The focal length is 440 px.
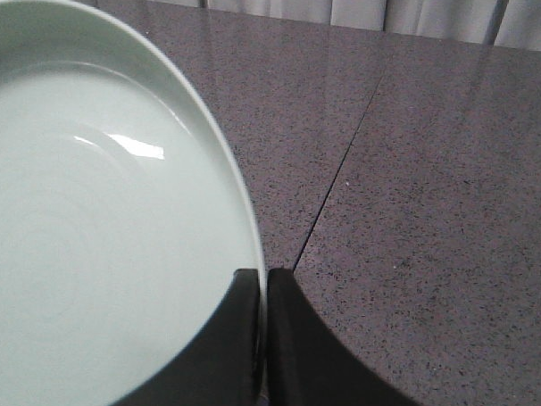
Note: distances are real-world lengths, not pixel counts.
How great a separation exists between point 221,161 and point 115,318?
0.064 m

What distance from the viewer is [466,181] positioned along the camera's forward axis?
45.4cm

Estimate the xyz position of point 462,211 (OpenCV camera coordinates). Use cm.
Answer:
(18.1, 0.7, 42.2)

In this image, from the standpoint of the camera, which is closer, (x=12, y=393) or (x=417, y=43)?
(x=12, y=393)

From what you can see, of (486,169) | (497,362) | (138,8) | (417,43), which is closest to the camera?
(497,362)

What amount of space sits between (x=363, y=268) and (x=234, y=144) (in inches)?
8.53

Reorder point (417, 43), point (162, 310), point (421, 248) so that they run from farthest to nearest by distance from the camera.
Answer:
point (417, 43), point (421, 248), point (162, 310)

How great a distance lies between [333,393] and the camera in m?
0.065

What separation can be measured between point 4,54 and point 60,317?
9.5cm

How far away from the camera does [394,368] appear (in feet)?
1.017

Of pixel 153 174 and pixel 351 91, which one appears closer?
pixel 153 174

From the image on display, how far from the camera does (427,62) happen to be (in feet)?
2.167

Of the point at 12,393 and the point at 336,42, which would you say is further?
the point at 336,42

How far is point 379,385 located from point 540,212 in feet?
1.390

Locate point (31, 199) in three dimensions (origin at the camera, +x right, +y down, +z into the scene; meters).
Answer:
(-0.086, -0.001, 0.159)

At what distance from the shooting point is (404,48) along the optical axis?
0.698m

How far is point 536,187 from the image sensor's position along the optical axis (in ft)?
1.464

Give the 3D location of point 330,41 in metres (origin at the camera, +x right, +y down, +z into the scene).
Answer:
(0.099, -0.266, 0.721)

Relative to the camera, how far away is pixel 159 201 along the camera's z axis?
148mm

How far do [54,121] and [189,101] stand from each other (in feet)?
0.190

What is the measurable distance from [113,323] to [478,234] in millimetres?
346

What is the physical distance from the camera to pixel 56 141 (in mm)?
158

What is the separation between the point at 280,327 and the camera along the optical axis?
0.087m
